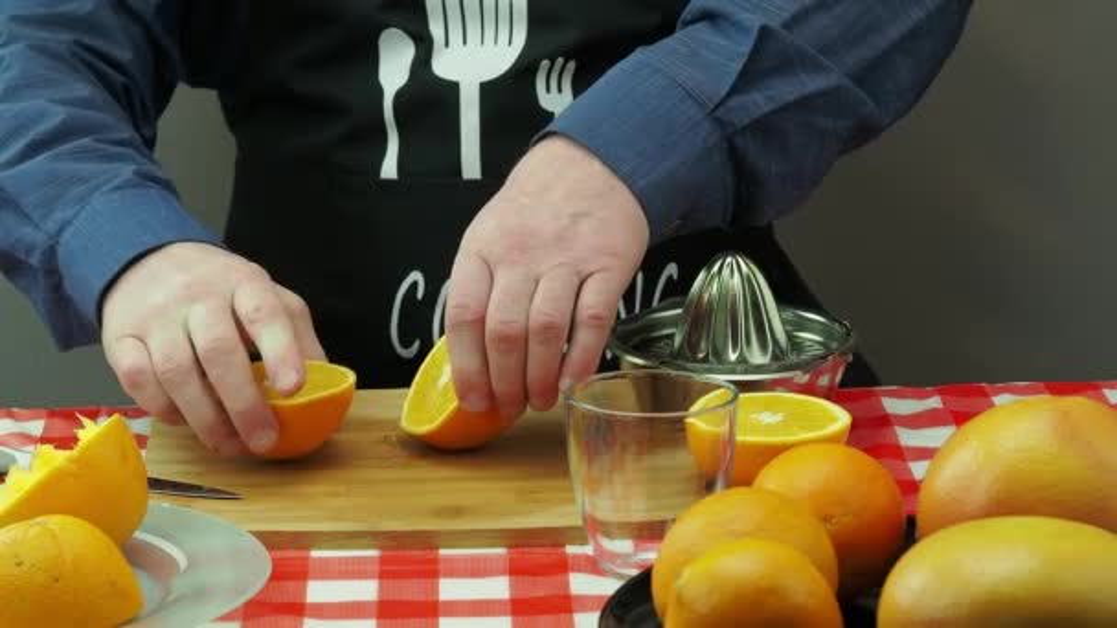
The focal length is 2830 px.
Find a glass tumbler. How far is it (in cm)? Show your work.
Pixel: (645, 456)
Edge pixels: (597, 562), (682, 373)
Span in the image = √((682 − 597)² + (562 − 373)²) = 207 px
Real span ≈ 9.7 cm
Depth = focal length × real span / span in the image = 2830 × 9.7 / 207 = 132.6 cm
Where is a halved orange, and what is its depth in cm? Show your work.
Pixel: (763, 430)
Edge pixels: (688, 445), (847, 412)
Span in the image = √((847 − 688)² + (445 − 412)²) = 162 px
Real span ≈ 8.2 cm
Depth = focal length × real span / span in the image = 2830 × 8.2 / 162 = 143.2 cm
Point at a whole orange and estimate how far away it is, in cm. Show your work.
Pixel: (737, 526)
Edge pixels: (660, 548), (818, 520)
Span in the image = √((818 − 660)² + (548 − 520)²) = 160 px
Real span ≈ 6.4 cm
Depth = focal length × real span / span in the image = 2830 × 6.4 / 160 = 113.2 cm
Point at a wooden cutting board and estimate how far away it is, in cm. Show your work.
Pixel: (386, 485)
Edge pixels: (147, 467), (570, 489)
Span in the image = √((570 − 147)² + (489 − 467)²) = 424 px
Real span ≈ 22.1 cm
Depth = focal length × real span / span in the image = 2830 × 22.1 / 424 = 147.5 cm
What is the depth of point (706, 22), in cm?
166.6
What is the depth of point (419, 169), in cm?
177.6
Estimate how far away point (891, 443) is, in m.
1.550
